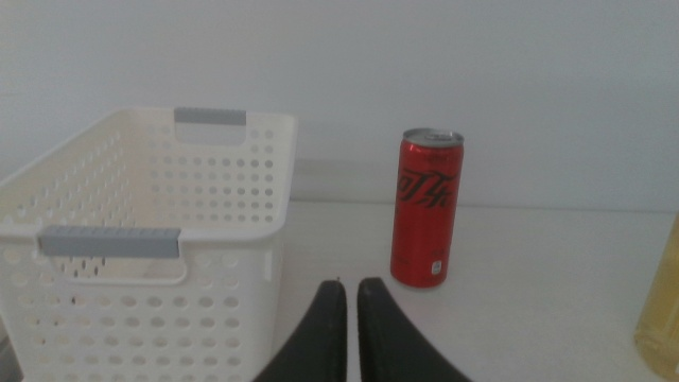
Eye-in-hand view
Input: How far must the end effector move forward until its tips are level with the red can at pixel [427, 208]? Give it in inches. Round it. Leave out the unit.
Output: 11
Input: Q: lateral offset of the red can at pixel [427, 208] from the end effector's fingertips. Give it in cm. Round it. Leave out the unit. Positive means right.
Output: 7
